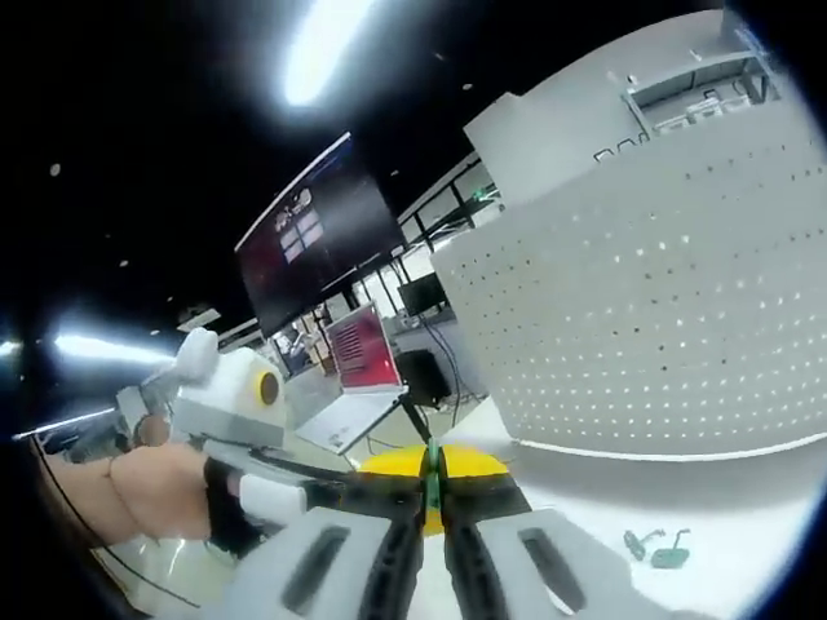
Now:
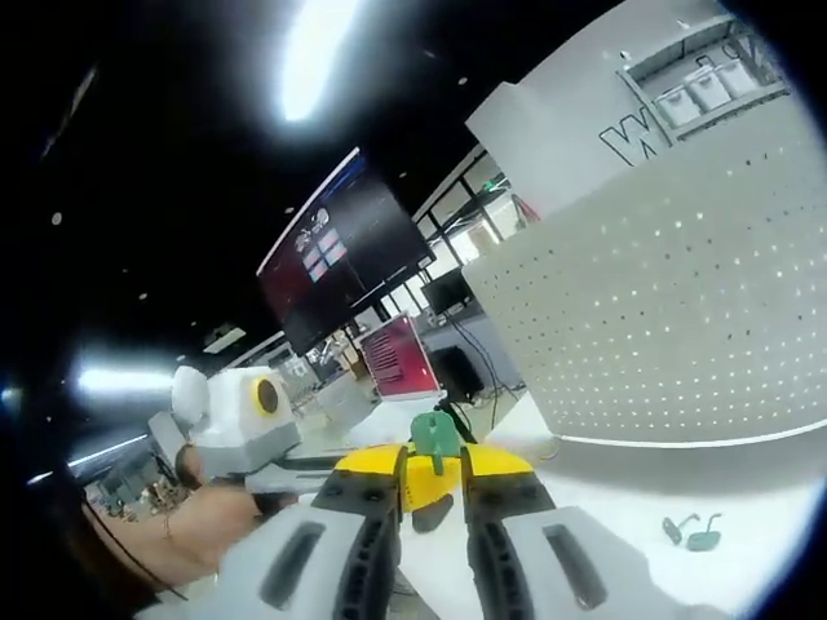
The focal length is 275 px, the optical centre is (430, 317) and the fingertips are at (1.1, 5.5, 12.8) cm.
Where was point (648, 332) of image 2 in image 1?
[617, 333]
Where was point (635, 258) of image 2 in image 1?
[609, 252]
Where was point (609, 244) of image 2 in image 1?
[583, 236]
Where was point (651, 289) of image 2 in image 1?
[625, 287]
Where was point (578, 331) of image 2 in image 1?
[543, 328]
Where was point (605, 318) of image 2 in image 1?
[572, 315]
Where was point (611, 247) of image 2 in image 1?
[586, 239]
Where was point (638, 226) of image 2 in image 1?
[617, 218]
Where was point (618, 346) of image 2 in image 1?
[583, 347]
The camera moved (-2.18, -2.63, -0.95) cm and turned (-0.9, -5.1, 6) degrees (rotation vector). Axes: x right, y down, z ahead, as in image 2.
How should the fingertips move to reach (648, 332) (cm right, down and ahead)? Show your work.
Match in image 1: (617, 333)
Lens distortion: too large to triangulate
Depth ≈ 23.9 cm
Right of the camera ≈ 24.8 cm
Down from the camera ≈ 1.7 cm
From the fingertips = (right, down, depth) - fingertips = (24.8, 1.7, 23.9) - (1.1, 5.5, 12.8) = (23.7, -3.8, 11.1) cm
Between the fingers? no
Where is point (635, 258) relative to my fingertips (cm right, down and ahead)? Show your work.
Match in image 1: (609, 252)
Lens distortion: noticeable, but triangulation still works here
With the camera's turn undone = (609, 252) rotated by (0.9, 5.1, -6) degrees = (638, 222)
Parallax in y = 222 - 258 = -36 px
Pixels from centre = 222 - 317 = -95 px
Depth = (focal length × move down - pixels from centre × move ahead) / parallax = (275 × (-2.63) - (-95) × (-0.95)) / (-36) = (-723.25 - 90.25) / (-36) = -813.5 / (-36) = 22.6 cm
Right of the camera ≈ 21.7 cm
Down from the camera ≈ -6.2 cm
From the fingertips = (right, down, depth) - fingertips = (21.7, -6.2, 22.6) - (1.1, 5.5, 12.8) = (20.6, -11.7, 9.8) cm
Between the fingers? no
